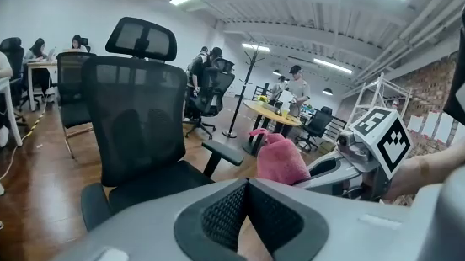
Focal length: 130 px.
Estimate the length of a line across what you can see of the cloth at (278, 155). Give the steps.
Actual size: about 6.6 cm
Edge pixels: (257, 159), (299, 152)
Apparent size = sqrt((299 - 257)^2 + (159 - 152)^2) = 43 px
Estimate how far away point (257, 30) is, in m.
3.379
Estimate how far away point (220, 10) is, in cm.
304.0
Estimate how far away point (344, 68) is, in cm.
289.1
